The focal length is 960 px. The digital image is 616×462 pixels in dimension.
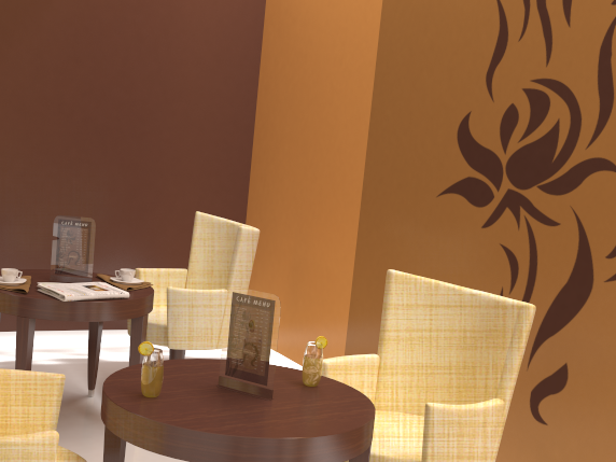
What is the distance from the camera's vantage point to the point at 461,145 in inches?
181

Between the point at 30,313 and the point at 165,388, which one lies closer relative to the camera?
the point at 165,388

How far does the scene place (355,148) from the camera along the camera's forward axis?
5.45 meters

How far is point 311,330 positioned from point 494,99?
2030 mm

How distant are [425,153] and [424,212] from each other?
297 millimetres

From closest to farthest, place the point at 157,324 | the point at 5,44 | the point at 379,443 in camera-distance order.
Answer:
the point at 379,443 → the point at 157,324 → the point at 5,44

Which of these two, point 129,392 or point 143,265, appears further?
point 143,265

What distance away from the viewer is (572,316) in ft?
12.8

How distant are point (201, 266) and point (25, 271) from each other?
107 cm

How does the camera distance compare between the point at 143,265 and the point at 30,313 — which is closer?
the point at 30,313

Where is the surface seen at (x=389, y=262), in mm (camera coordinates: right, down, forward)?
(429, 167, 5100)

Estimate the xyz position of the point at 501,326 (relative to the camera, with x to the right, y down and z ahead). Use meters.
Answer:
(0.71, 0.36, 3.57)

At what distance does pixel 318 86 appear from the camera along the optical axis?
588cm

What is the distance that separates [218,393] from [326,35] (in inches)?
130

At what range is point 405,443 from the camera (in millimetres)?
3414

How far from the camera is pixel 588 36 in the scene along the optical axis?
12.8 feet

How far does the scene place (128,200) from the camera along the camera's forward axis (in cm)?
630

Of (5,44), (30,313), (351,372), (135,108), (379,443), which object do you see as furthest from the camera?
(135,108)

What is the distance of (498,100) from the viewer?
4.38m

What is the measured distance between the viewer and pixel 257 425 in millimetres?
2724

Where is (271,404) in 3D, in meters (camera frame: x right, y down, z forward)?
(-0.11, 0.54, 2.96)

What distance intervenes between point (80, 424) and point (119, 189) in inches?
80.5

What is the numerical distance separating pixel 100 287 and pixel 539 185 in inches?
80.9
